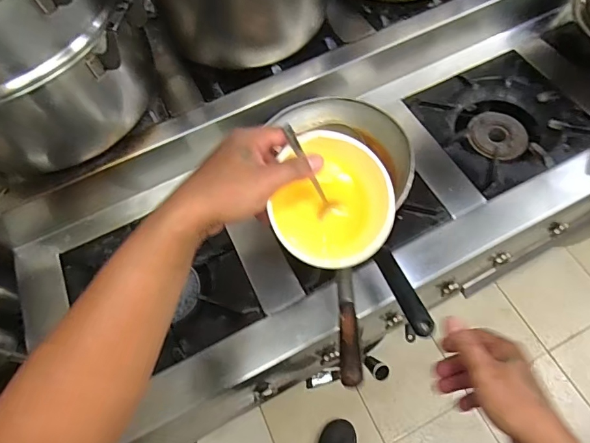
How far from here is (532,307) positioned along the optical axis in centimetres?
134.9

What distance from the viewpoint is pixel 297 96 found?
89.5 centimetres

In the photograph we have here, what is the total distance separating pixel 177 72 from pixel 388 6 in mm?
511

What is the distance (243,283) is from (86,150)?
0.42m

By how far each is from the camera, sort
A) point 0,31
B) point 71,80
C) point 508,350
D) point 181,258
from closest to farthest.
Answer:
1. point 181,258
2. point 508,350
3. point 0,31
4. point 71,80

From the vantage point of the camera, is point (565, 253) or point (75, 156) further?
point (565, 253)

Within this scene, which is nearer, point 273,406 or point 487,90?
point 487,90

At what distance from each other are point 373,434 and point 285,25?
1.16 metres

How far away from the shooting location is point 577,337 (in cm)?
127.8

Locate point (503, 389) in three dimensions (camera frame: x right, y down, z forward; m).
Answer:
(0.174, 0.140, 0.333)

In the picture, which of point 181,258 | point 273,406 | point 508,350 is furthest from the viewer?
point 273,406

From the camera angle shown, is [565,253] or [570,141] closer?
[570,141]

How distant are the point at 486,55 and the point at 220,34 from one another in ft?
2.06

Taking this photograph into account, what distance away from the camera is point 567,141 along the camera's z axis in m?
0.78

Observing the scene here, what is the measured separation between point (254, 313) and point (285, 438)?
774mm

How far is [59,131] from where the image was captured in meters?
0.79

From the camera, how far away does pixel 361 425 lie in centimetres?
126.7

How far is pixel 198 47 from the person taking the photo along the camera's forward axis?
2.709 ft

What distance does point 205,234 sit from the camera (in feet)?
1.13

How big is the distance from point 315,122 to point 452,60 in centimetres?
41.7

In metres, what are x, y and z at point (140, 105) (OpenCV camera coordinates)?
(-0.286, -0.215, 0.791)

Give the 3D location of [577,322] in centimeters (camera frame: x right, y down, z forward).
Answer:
(92.9, 33.2, 129.5)

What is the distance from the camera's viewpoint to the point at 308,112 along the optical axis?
2.602 ft
